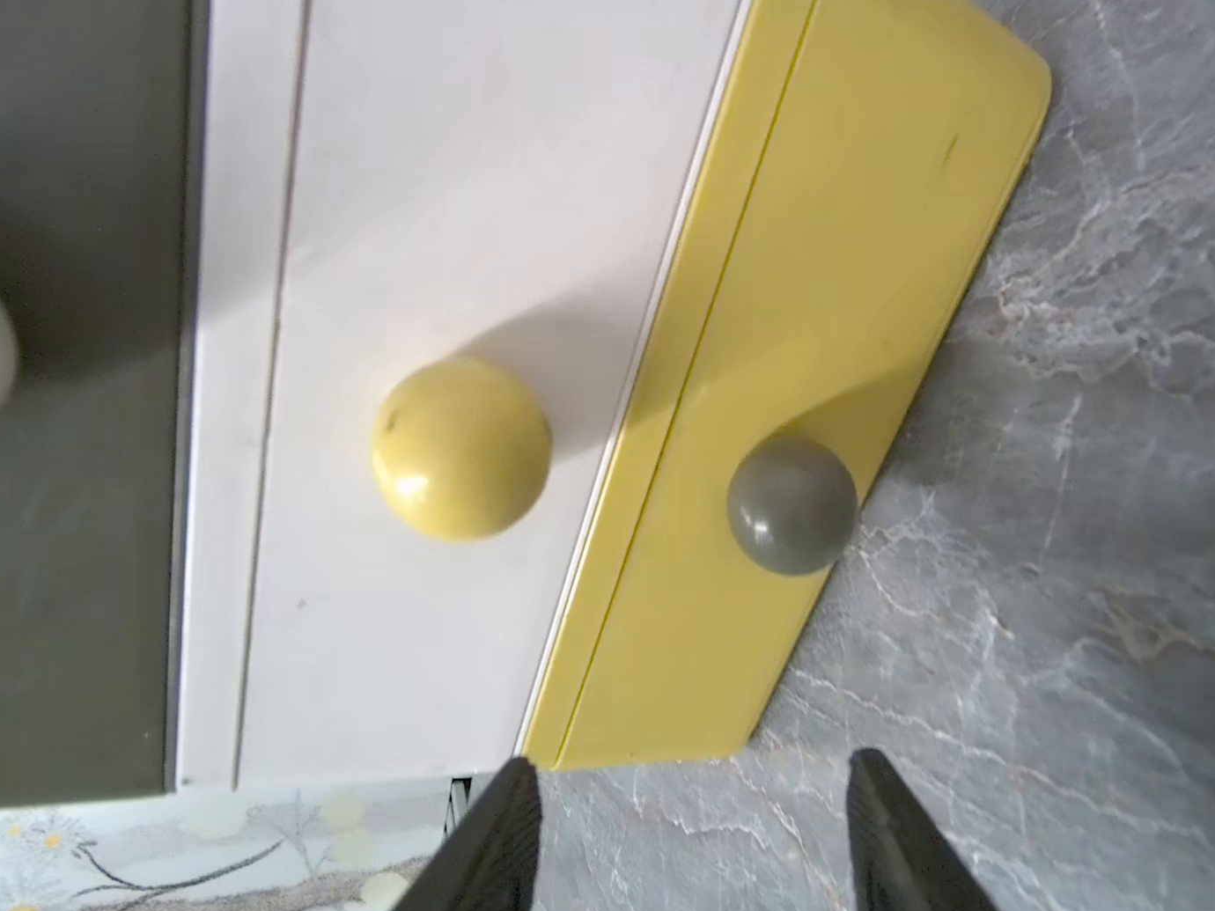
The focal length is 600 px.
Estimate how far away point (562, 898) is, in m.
0.312
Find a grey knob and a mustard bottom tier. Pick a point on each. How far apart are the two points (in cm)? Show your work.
Grey knob: at (791, 507), depth ≈ 12.2 cm
Mustard bottom tier: at (828, 307), depth ≈ 12.5 cm
Offset in the image plane ≈ 4.0 cm
Depth offset = 12.5 - 12.2 = 0.3 cm
Total distance = √(offset in the image plane² + depth offset²) = √(4.0² + 0.3²) = 4.0 cm
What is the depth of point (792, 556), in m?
0.124
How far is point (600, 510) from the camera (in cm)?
12.8
